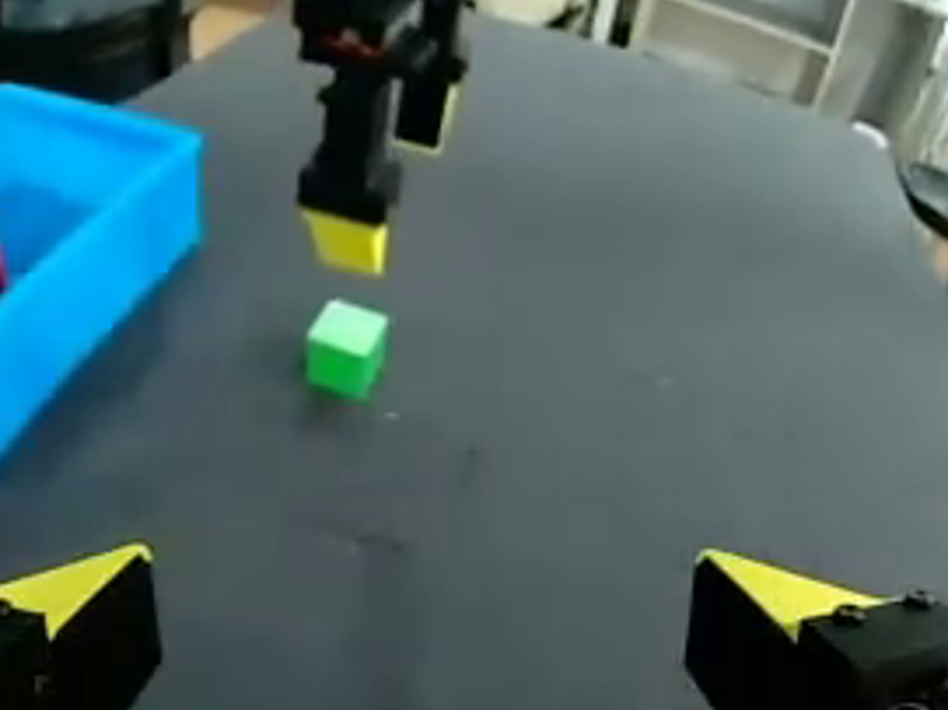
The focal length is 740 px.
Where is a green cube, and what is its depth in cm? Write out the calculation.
Location: (348, 334)
Edge pixels: (332, 393), (356, 309)
Span in pixels = √((356 - 332)² + (393 - 309)²) = 87 px
Physical span ≈ 4.2 cm
Depth = focal length × physical span / span in pixels = 740 × 4.2 / 87 = 35.7 cm
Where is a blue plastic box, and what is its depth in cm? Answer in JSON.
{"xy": [85, 187], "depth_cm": 42.2}
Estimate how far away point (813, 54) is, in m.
2.575
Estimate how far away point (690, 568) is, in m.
0.295
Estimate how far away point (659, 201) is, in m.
0.544
